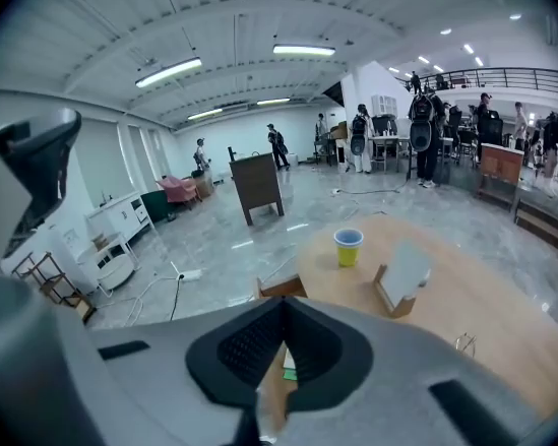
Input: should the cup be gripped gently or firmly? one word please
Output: gently
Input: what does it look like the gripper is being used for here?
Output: it seems to be getting ready to handle the things on a wooden table, though the exact task isn't clear.
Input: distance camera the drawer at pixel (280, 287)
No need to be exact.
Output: It's about 45 centimeters away.
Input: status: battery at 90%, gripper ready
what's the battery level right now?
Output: the battery is at 90%.
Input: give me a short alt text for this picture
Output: gripper's view of a big, busy indoor workspace
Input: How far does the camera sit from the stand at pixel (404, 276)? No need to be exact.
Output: Roughly 23 centimeters.
